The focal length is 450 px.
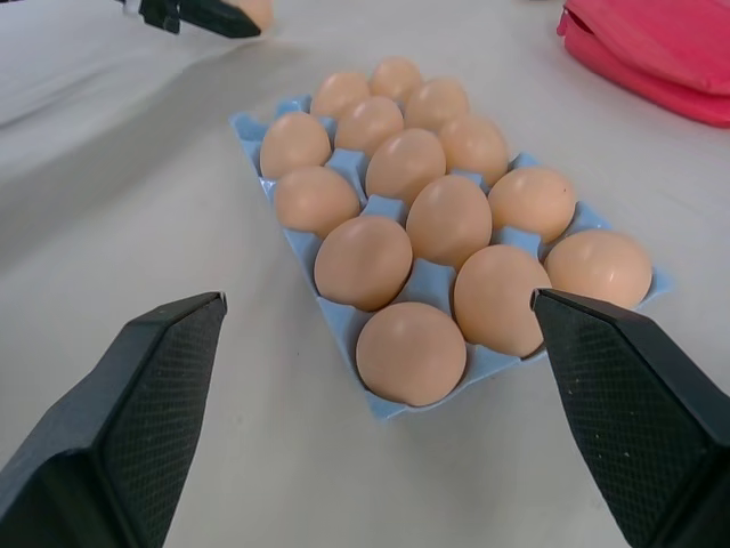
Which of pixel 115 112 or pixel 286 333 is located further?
pixel 115 112

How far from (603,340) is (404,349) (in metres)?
0.049

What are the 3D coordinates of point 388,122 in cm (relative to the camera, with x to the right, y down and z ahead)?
(1.2, -6.0, 17.8)

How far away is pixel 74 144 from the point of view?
255mm

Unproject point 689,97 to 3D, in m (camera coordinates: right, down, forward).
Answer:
(0.172, -0.093, 0.232)

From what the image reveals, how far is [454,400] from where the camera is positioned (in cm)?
13.3

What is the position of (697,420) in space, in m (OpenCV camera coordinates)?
(0.042, 0.018, 0.055)

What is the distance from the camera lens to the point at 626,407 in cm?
6.7

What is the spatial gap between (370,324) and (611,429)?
6.4 cm

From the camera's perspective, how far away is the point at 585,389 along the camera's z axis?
0.259 feet

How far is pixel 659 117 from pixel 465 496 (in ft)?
0.751

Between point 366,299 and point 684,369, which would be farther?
point 366,299

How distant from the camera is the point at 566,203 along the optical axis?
14.5 centimetres

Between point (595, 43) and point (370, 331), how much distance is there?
0.840ft

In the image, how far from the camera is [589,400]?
7.8 centimetres

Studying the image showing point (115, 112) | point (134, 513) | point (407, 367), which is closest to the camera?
point (134, 513)

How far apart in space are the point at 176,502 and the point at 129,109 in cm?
27.5

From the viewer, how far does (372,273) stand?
12.8 centimetres

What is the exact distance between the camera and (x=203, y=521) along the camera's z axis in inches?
4.40

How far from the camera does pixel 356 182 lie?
16.7cm

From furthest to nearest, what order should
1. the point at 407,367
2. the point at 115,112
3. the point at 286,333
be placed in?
the point at 115,112, the point at 286,333, the point at 407,367

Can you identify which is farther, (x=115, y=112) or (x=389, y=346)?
(x=115, y=112)
